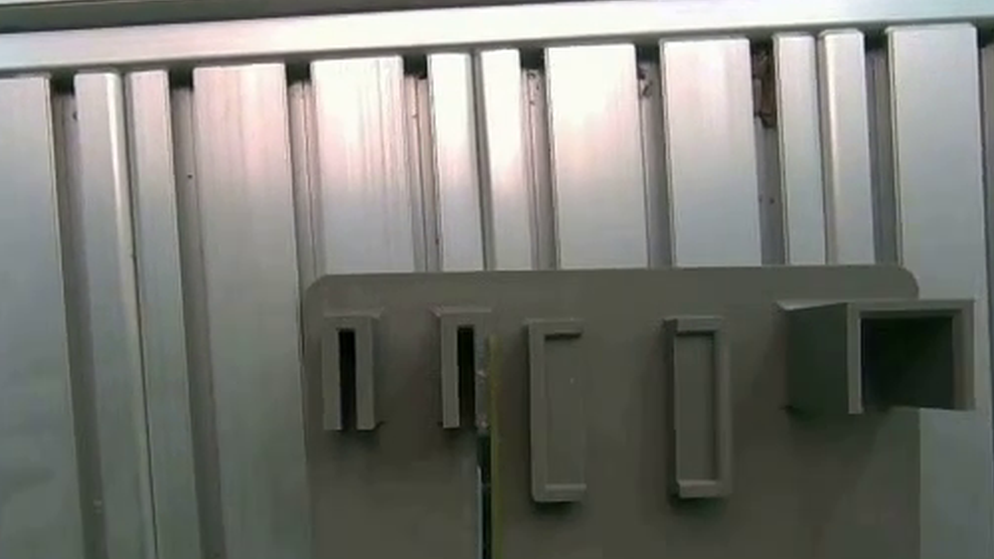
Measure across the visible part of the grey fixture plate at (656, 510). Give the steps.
Actual size: about 20.4 cm
Opposite edges: (313, 517), (918, 506)
Size in the image = sqrt((918 - 313)^2 + (517 - 506)^2) = 605 px
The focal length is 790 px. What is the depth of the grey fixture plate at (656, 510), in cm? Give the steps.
Depth = focal length * actual size / size in the image = 790 * 20.4 / 605 = 26.6 cm
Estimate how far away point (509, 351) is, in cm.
25.7
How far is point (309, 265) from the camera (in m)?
0.27
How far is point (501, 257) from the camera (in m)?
0.27
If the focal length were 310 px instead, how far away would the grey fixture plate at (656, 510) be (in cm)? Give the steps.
Depth = focal length * actual size / size in the image = 310 * 20.4 / 605 = 10.5 cm
